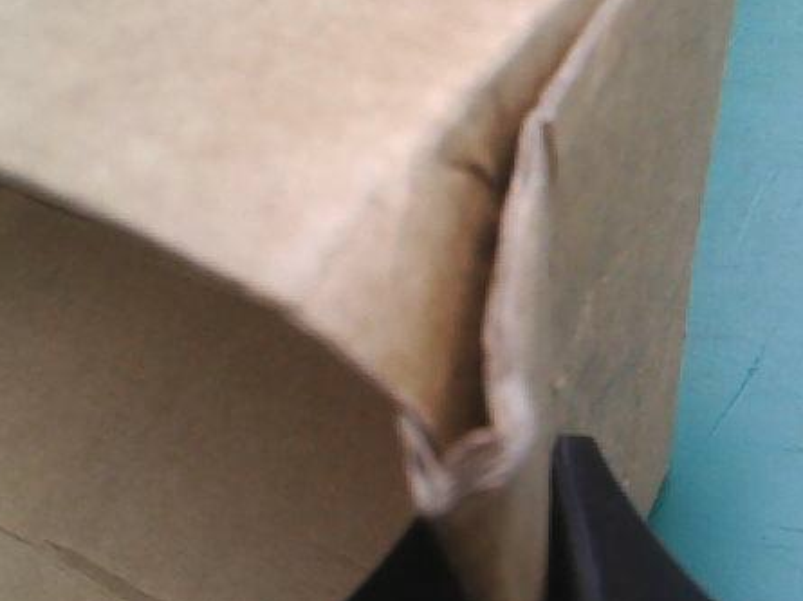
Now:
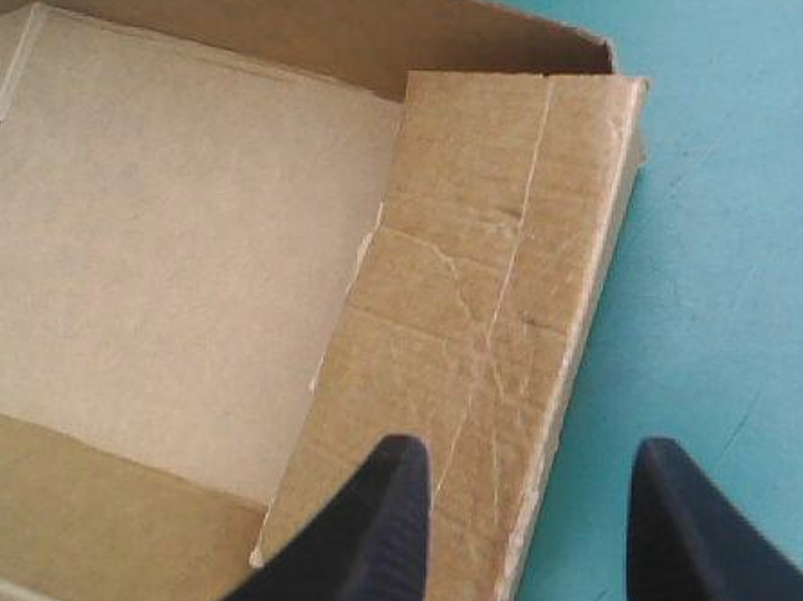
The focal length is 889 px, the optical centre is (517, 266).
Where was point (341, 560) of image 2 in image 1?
on the gripper
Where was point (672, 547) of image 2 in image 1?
on the gripper
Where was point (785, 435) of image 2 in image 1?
out of view
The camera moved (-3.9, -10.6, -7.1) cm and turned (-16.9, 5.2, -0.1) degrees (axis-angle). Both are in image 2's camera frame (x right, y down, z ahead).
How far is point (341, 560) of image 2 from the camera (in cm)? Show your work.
Match in image 1: it moves with the camera, so can't triangulate
Estimated depth ≈ 8.6 cm
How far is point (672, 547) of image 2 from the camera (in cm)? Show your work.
Match in image 1: it moves with the camera, so can't triangulate
Estimated depth ≈ 9.4 cm
